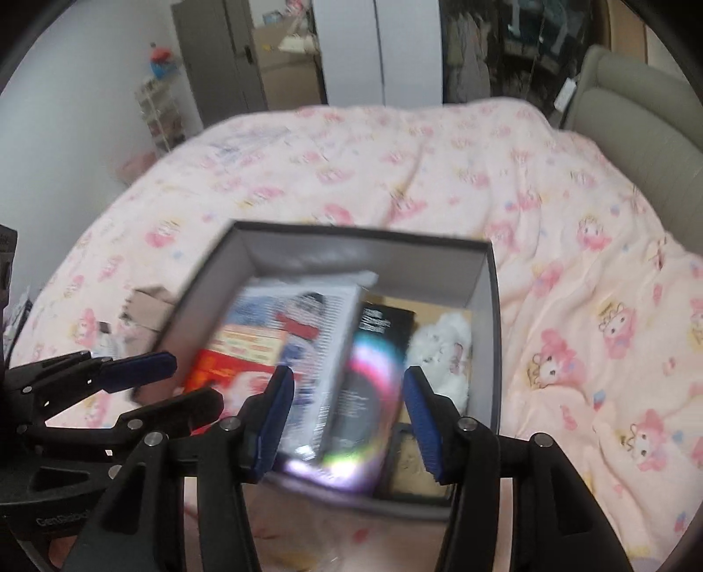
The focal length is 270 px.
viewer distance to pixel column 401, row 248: 26.0 cm.
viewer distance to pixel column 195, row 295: 25.6 cm.
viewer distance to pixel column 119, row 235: 52.0 cm.
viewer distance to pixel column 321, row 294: 27.2 cm.
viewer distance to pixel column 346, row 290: 26.9 cm.
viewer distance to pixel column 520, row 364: 25.2 cm.
